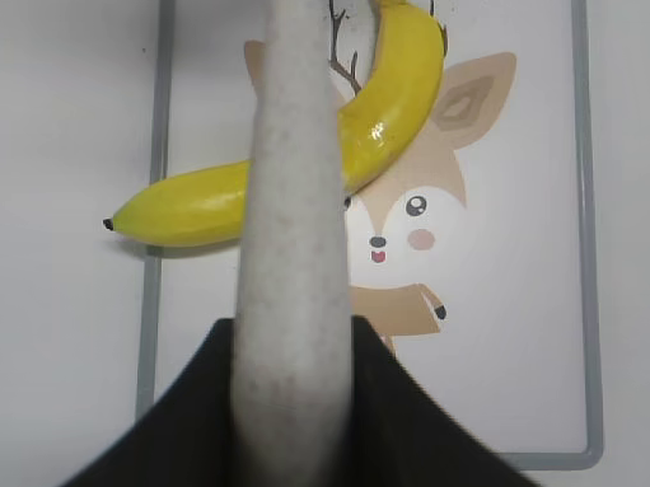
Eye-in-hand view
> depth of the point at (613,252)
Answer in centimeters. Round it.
32 centimeters from the camera.
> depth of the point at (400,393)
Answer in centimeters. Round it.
9 centimeters from the camera.
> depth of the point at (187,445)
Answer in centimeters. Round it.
8 centimeters from the camera.
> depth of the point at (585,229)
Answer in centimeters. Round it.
32 centimeters from the camera.
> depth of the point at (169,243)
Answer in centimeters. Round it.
28 centimeters from the camera.
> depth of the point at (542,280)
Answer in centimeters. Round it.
31 centimeters from the camera.
